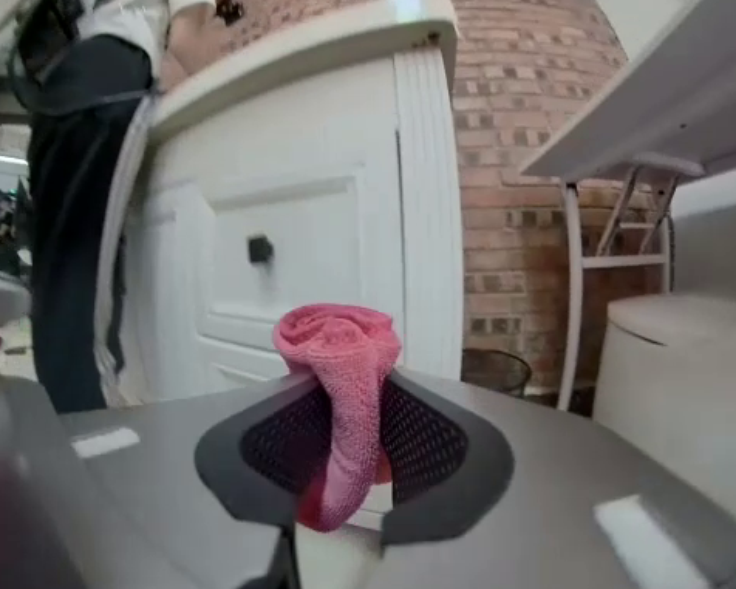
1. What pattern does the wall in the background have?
a brick pattern
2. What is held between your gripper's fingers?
a pink cloth
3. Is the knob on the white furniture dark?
yes, it is dark
4. ok so the spot at pixel (268, 186) and the spot at pixel (396, 444), which one is further away from the camera in this shot
Tell me briefly.
The spot at pixel (268, 186) sits farther back.
5. Who's closer to the camera, the pink cloth at (337, 377) or the point at (320, 221)? Tell me briefly.
The pink cloth is closer.
6. How far into the scene is the spot at pixel (514, 186), counting from the camera? Tell me briefly.
The depth is 565 millimeters.
7. Is the spot at pixel (277, 396) more in the foreground than the spot at pixel (232, 183)?
Yes
